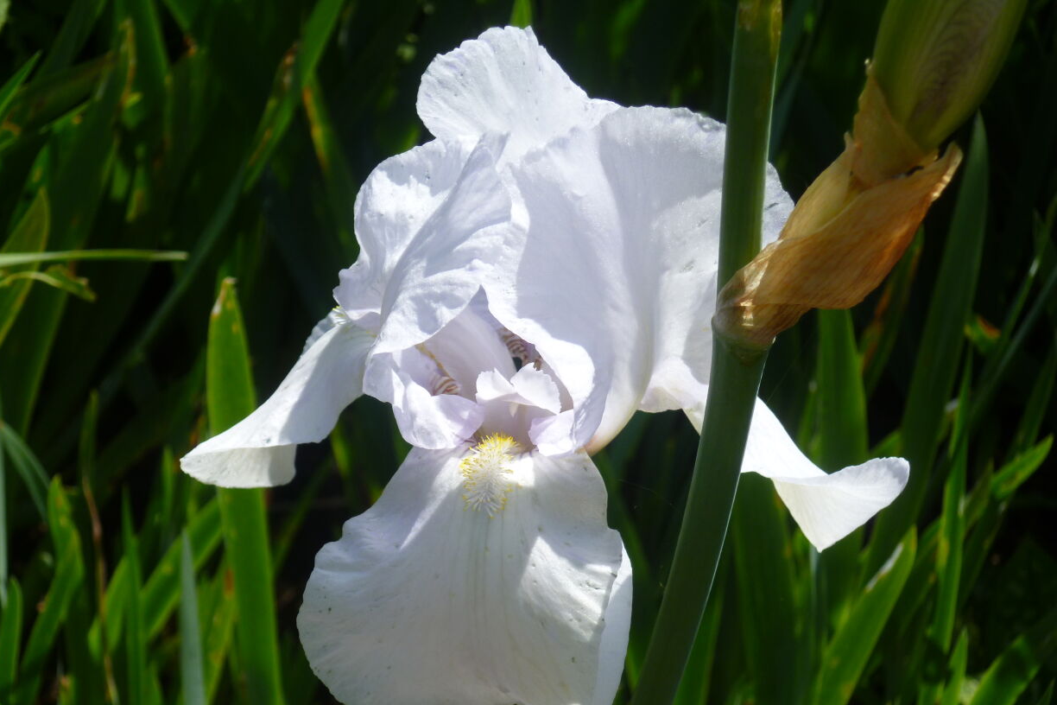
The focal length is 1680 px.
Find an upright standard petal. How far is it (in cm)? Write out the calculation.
Pixel: (622, 257)
Edges: (577, 443), (661, 110)
Apparent size = √((661 - 577)² + (443 - 110)²) = 343 px
Actual size ≈ 5.7 cm
Depth = focal length × actual size / apparent size = 1680 × 5.7 / 343 = 27.9 cm
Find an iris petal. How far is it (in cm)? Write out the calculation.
Pixel: (477, 601)
Edges: (297, 616), (628, 588)
Apparent size = √((628 - 297)² + (616 - 588)²) = 332 px
Actual size ≈ 5.5 cm
Depth = focal length × actual size / apparent size = 1680 × 5.5 / 332 = 27.8 cm
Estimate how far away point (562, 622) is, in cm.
27.0
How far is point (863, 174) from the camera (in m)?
0.24
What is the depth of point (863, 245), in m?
0.25
